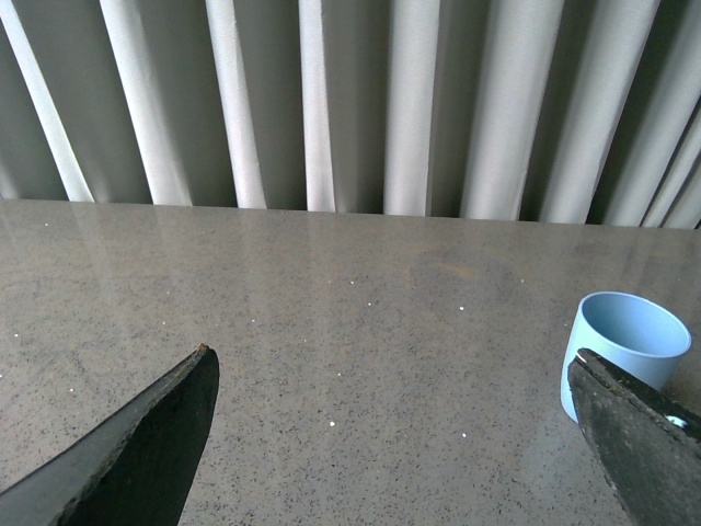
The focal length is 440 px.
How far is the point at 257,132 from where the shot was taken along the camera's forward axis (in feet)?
2.179

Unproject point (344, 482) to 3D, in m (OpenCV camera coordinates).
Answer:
(-0.004, 0.162, 0.330)

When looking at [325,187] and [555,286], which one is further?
[325,187]

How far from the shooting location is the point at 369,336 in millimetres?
472

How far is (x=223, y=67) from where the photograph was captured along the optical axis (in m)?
0.615

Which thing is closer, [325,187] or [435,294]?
[435,294]

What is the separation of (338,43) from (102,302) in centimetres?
44.7

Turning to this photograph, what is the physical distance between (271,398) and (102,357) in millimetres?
186

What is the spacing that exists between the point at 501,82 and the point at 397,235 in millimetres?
258

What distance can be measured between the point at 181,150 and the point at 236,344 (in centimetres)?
38.5

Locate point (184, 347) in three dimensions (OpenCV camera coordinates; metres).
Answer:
(-0.172, 0.082, 0.454)

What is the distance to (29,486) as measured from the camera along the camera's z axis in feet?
0.198

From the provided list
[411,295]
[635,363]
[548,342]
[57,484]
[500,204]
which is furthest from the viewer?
[500,204]

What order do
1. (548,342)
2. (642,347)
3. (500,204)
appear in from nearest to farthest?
(642,347) → (548,342) → (500,204)

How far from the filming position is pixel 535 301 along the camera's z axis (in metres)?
0.530

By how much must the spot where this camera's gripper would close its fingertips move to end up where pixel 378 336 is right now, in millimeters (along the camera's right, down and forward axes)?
(22, 52, 371)

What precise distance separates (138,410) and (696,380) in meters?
0.519

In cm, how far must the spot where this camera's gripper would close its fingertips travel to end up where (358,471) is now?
27.2

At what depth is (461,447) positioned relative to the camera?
35.8 centimetres

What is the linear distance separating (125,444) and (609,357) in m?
0.338

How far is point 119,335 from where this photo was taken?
0.468 metres

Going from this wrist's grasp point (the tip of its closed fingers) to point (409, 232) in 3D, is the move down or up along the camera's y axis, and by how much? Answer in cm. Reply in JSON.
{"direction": "up", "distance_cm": 7.8}

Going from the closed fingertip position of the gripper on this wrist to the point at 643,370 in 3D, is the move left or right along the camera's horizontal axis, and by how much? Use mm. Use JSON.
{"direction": "right", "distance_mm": 201}

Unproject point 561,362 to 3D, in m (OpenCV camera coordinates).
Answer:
(0.215, 0.095, 0.442)

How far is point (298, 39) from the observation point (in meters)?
0.620

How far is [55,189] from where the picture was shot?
783 mm

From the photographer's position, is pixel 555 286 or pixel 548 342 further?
pixel 555 286
